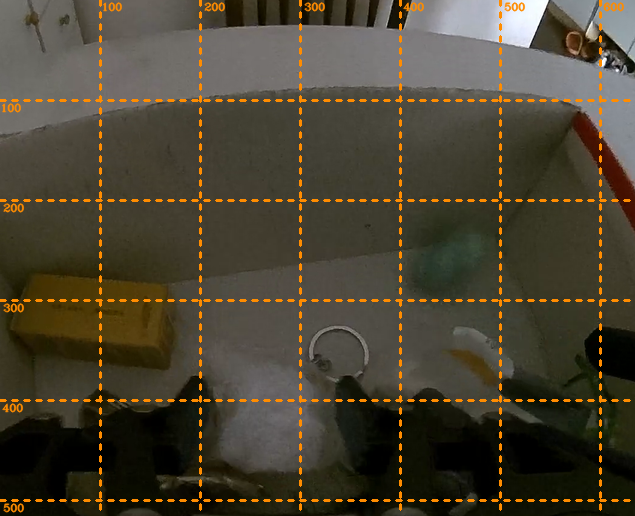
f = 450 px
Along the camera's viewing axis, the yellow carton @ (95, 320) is 173 mm out.
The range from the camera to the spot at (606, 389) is 174 mm.
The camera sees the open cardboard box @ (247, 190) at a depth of 183 mm.
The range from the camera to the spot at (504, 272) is 251 mm.
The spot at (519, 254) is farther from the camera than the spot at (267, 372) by 42 mm.
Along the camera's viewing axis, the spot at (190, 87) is 310 mm out.
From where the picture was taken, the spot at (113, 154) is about 149 mm away.
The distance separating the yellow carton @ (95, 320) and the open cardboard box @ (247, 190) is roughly 85 mm.
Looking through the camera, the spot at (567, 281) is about 204 mm away.
